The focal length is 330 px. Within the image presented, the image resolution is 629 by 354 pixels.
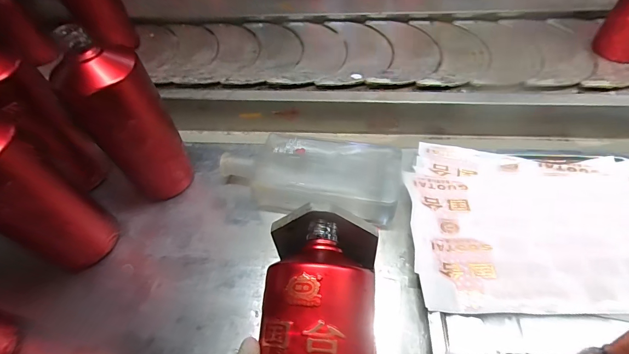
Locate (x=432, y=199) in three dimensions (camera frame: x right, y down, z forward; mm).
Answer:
(142, 28, 404)

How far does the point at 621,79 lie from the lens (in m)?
0.49

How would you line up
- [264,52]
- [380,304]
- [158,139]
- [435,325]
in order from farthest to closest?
[264,52], [158,139], [380,304], [435,325]

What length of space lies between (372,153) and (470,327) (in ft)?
0.69

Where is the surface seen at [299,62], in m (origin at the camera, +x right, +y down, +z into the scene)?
(-0.026, -0.201, 0.586)

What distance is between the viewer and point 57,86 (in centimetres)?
34.5

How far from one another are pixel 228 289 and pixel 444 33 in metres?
0.55

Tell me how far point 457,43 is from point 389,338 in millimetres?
493

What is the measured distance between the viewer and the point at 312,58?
59.1cm

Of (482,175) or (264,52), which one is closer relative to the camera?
(482,175)

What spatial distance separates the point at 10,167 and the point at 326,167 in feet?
1.03

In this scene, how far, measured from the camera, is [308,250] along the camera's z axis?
0.882 feet

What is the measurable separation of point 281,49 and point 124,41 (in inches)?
11.49

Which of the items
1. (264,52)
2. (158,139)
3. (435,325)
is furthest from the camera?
(264,52)

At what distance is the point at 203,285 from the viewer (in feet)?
1.25

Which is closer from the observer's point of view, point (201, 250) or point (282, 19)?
point (201, 250)

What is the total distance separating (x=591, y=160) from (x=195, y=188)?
523 mm

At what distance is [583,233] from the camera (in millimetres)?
376

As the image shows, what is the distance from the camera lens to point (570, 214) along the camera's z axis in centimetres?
39.1

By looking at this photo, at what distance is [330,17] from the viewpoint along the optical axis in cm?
64.9

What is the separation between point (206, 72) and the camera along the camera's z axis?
0.59 m

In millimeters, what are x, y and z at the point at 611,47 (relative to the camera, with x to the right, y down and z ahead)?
(455, -198, 512)

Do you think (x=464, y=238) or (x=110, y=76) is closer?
(x=110, y=76)
